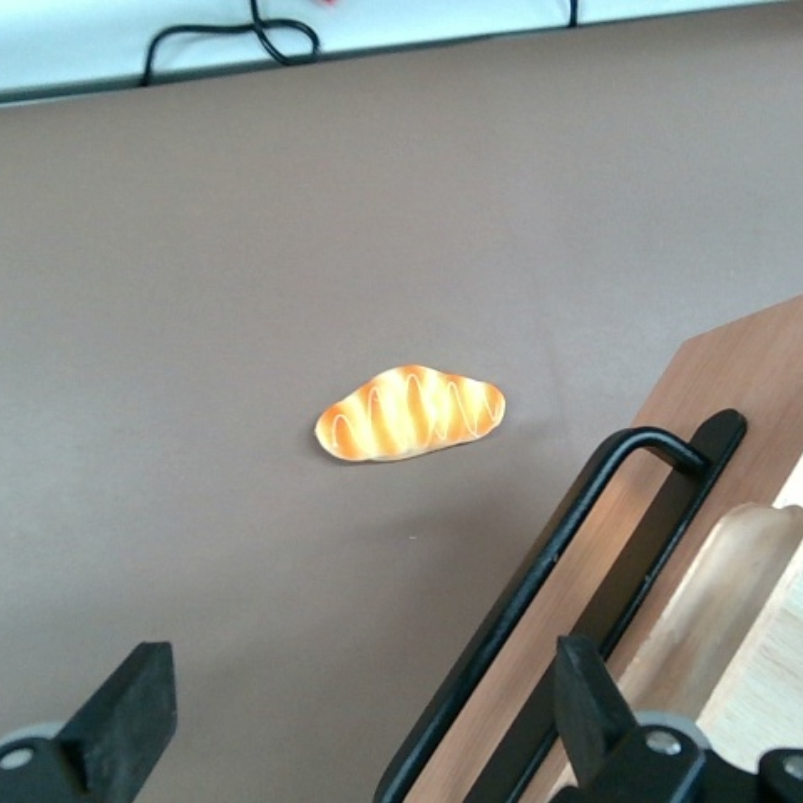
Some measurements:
<question>Width of the bread roll please. Report lengths in meters. Tell me briefly.</question>
<answer>That'd be about 0.062 metres.</answer>
<question>Sanity check: how long is the bread roll really, in meters? Tell me briefly.</question>
<answer>0.132 metres end to end.</answer>
